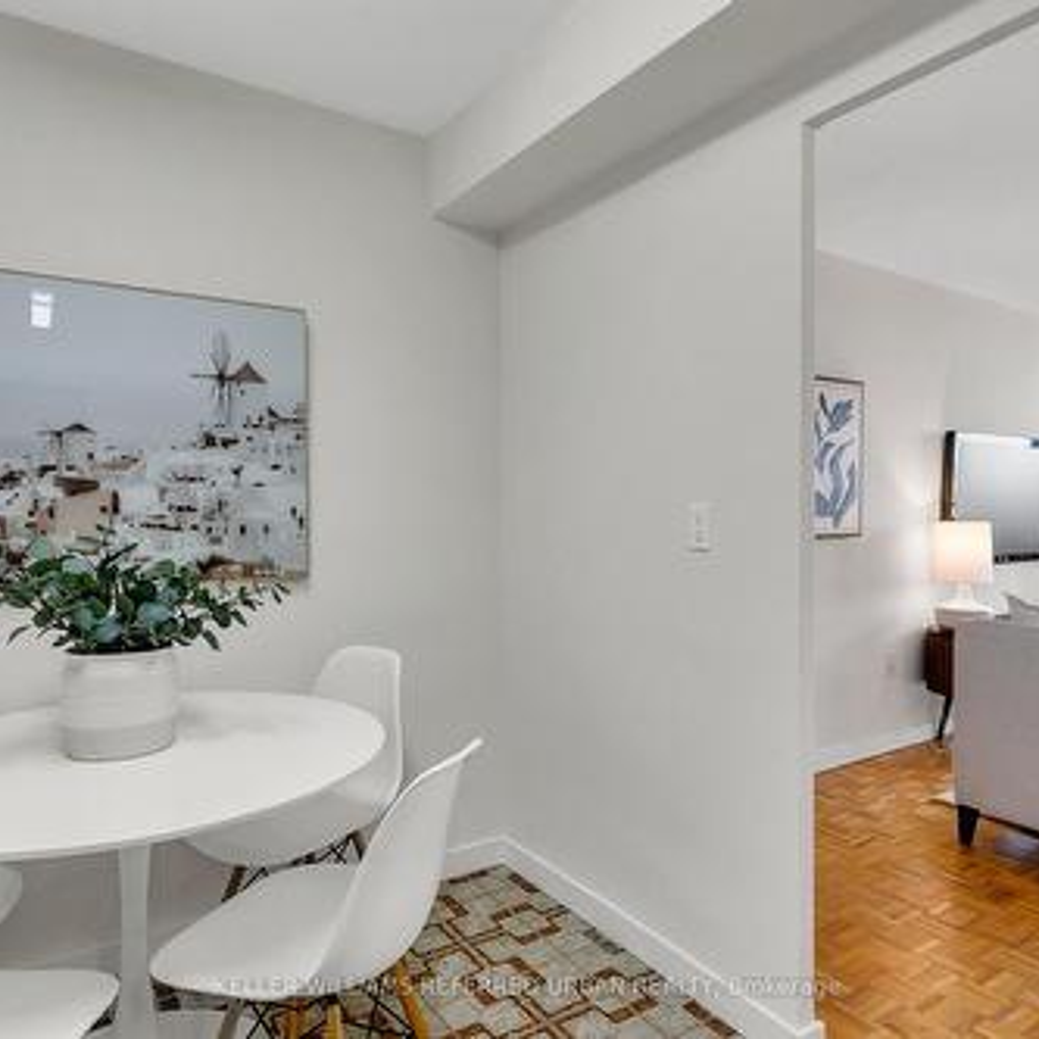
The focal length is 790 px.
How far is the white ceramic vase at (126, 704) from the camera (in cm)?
148.1
